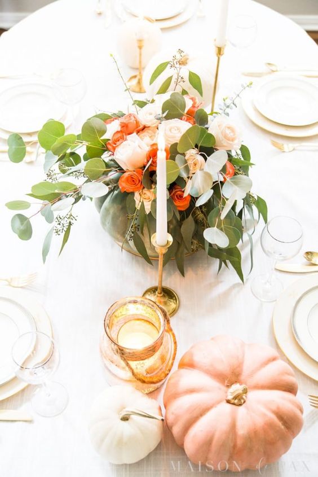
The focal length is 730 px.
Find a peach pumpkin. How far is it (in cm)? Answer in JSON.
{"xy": [232, 404], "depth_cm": 116.6}
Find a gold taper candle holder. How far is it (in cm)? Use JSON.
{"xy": [160, 290], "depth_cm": 139.0}
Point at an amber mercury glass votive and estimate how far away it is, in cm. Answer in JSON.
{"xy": [137, 344], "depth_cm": 130.6}
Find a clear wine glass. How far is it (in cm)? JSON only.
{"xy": [278, 249], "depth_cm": 134.2}
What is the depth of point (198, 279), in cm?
146.3
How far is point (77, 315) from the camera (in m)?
1.404
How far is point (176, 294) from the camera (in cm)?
143.6
